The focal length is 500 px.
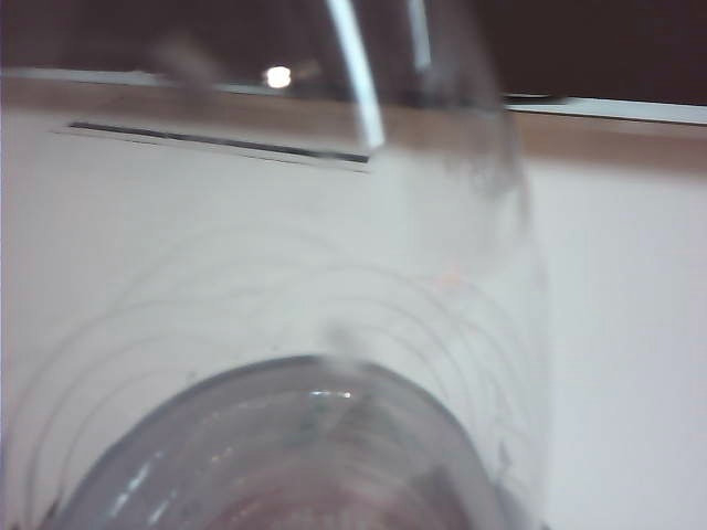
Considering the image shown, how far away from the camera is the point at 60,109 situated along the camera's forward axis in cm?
63.2

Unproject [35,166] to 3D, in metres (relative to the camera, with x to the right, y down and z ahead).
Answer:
(-0.321, -0.096, 0.500)

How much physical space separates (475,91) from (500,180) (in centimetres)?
14.7

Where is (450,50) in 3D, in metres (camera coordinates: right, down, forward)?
(0.087, -0.206, 0.488)

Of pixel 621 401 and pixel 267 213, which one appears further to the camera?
pixel 267 213

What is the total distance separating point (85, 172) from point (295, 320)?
0.311 metres

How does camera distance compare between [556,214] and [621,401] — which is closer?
[621,401]

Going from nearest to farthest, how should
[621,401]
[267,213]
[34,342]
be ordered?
[621,401] < [34,342] < [267,213]

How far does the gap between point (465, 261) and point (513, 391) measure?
104 mm

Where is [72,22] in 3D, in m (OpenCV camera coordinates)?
(-0.378, -0.317, 0.662)

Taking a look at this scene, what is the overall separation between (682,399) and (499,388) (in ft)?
0.263

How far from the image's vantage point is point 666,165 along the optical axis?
0.400 meters

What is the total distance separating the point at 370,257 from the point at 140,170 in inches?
10.46

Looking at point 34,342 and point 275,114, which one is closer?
point 34,342

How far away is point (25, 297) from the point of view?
0.332 metres

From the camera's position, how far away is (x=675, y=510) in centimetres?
19.0

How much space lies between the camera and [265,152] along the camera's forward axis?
481mm

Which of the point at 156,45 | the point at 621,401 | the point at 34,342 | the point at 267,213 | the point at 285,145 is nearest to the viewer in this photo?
the point at 621,401

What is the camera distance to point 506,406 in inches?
9.20

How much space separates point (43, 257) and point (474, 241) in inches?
12.16

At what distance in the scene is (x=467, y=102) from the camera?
1.683 ft

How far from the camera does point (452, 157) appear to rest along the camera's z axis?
44.0cm

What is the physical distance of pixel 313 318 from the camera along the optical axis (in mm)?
296
